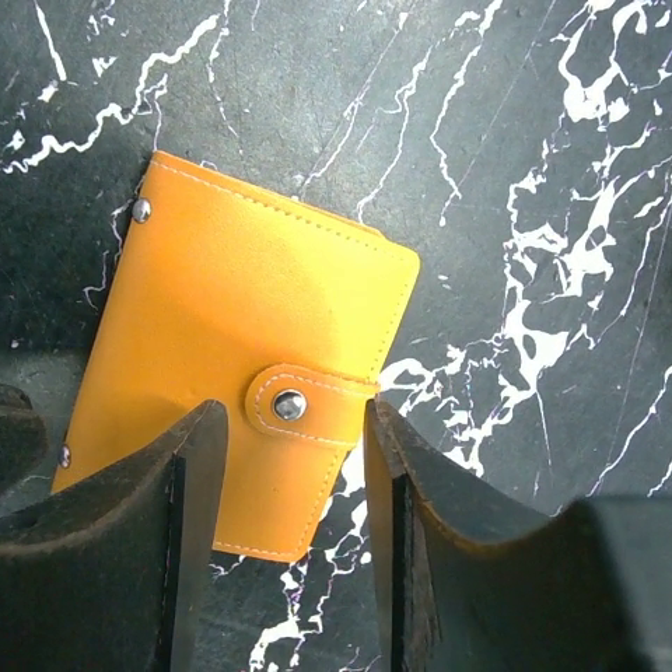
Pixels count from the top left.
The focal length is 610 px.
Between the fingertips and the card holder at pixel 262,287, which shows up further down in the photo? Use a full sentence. The fingertips are further down in the photo.
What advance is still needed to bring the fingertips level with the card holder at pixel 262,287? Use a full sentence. In the gripper's forward direction, the gap from the tips to the card holder at pixel 262,287 measures 1.3 in.
